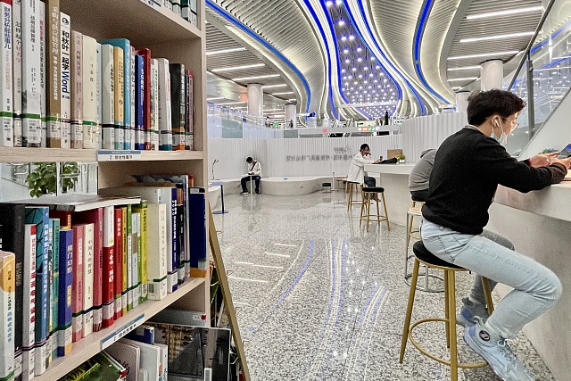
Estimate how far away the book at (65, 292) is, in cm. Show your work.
Edges: (66, 228), (65, 355)
True size ≈ 29.2 cm
Size in pixels = √((66 - 65)² + (355 - 228)²) = 127 px
Focal length ≈ 350 px
Depth = focal length · true size / size in pixels = 350 · 29.2 / 127 = 80.5 cm
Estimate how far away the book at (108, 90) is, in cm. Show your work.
Edges: (107, 44), (108, 149)
True size ≈ 28.1 cm
Size in pixels = √((108 - 107)² + (149 - 44)²) = 105 px
Depth = focal length · true size / size in pixels = 350 · 28.1 / 105 = 93.7 cm
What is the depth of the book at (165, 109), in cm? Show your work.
Edges: (162, 58), (165, 150)
True size ≈ 30.0 cm
Size in pixels = √((165 - 162)² + (150 - 58)²) = 92 px
Depth = focal length · true size / size in pixels = 350 · 30.0 / 92 = 114.1 cm
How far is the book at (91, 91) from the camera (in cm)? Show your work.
Edges: (90, 36), (89, 148)
True size ≈ 27.7 cm
Size in pixels = √((90 - 89)² + (148 - 36)²) = 112 px
Depth = focal length · true size / size in pixels = 350 · 27.7 / 112 = 86.6 cm
